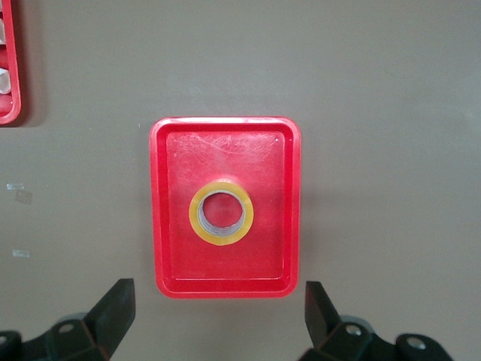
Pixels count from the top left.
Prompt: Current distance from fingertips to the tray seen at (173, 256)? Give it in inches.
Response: 16.9 inches

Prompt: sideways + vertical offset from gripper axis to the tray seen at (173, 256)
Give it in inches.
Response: 4.7 inches to the left; 5.2 inches down

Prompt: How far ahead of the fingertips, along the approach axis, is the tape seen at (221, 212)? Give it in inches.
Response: 15.3 inches

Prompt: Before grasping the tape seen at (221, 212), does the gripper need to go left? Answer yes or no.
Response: Yes

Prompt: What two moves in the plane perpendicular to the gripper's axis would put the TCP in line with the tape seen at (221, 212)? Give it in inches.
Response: 1.0 inches to the left; 1.7 inches down

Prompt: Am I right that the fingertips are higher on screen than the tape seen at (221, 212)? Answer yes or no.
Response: No

